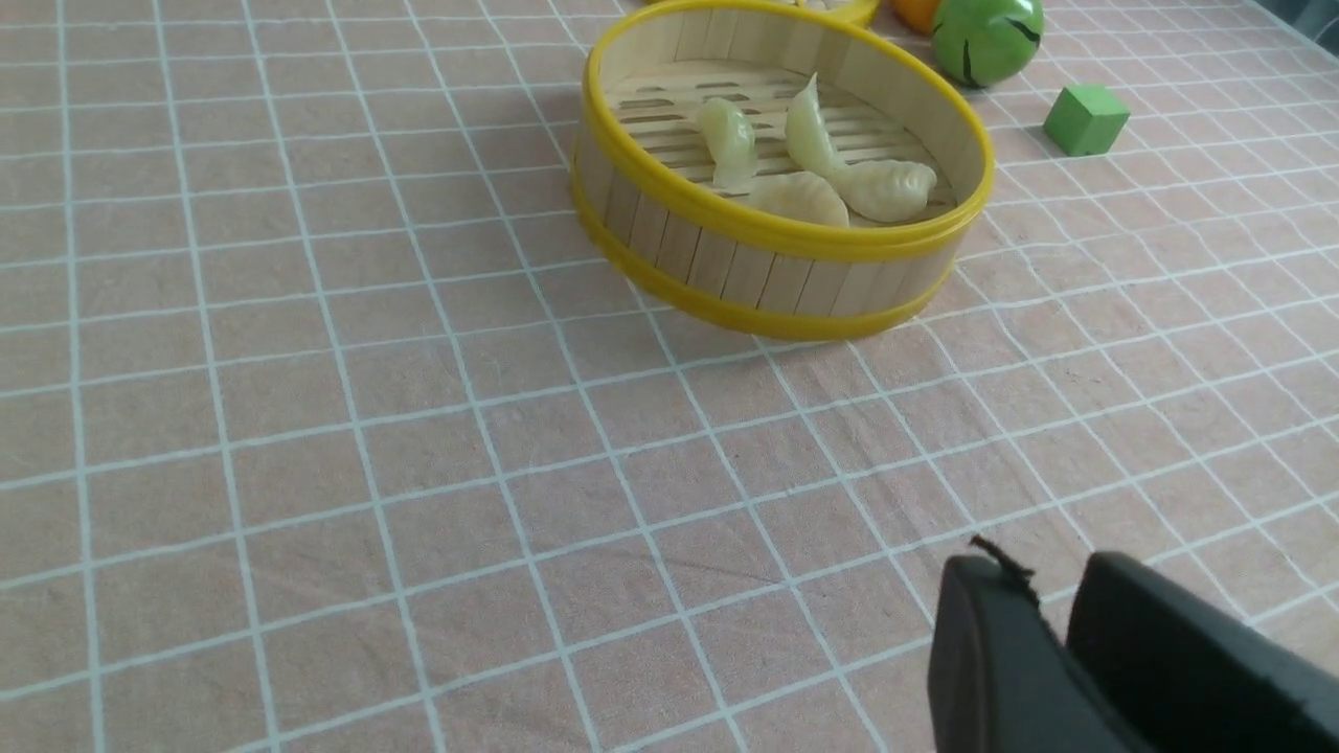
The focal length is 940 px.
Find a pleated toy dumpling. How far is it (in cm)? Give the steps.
Pixel: (797, 197)
Edge pixels: (753, 187), (845, 203)
Apparent size = √((845 - 753)² + (203 - 187)²) = 93 px
Real size ≈ 5.0 cm
Depth = focal length × real size / apparent size = 940 × 5.0 / 93 = 50.5 cm
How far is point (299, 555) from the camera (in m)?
0.348
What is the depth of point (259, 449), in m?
0.375
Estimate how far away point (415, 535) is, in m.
0.364
